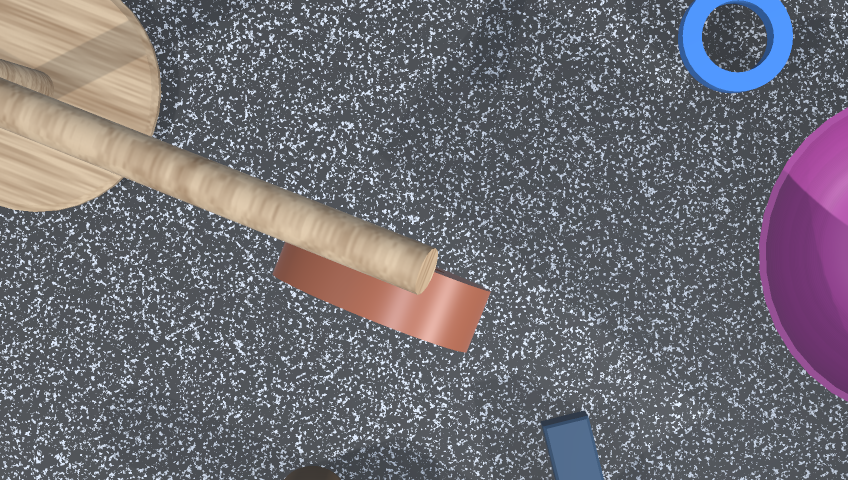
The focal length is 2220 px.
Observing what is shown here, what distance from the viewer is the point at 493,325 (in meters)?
1.01

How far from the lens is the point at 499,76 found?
1006 mm

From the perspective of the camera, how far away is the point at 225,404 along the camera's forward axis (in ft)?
3.31

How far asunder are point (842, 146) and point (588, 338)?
142 millimetres

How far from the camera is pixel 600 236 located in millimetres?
1008

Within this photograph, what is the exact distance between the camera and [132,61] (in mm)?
992

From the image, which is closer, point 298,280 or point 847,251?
point 298,280

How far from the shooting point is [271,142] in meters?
1.01

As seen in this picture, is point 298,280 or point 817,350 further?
point 817,350

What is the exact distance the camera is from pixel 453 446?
3.314ft

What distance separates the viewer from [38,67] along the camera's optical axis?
3.255ft

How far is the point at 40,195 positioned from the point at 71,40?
0.07 m

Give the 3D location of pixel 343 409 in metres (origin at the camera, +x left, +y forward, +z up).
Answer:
(0.037, 1.010, -0.077)

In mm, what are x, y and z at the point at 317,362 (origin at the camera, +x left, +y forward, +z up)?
(48, 1009, -56)

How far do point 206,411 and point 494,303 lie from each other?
14.0cm

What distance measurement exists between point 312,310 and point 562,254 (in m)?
0.12

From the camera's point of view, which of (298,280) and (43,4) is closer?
(298,280)

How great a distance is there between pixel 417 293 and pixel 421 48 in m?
0.42

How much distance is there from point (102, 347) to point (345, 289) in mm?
409

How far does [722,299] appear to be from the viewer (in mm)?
1008

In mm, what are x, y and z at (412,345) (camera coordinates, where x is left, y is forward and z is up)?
(5, 1009, -48)
